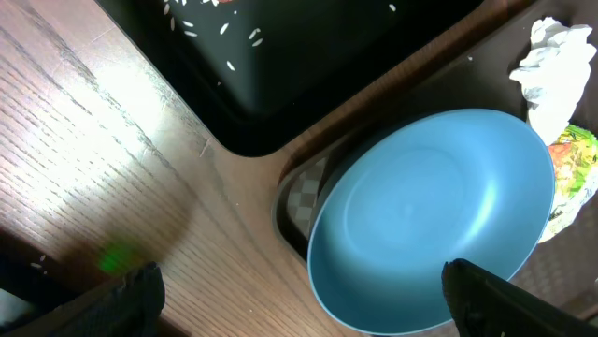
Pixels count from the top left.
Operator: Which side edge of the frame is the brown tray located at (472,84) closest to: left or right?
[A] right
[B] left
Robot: [A]
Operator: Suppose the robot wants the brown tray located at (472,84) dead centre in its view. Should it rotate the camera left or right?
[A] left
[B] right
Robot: [B]
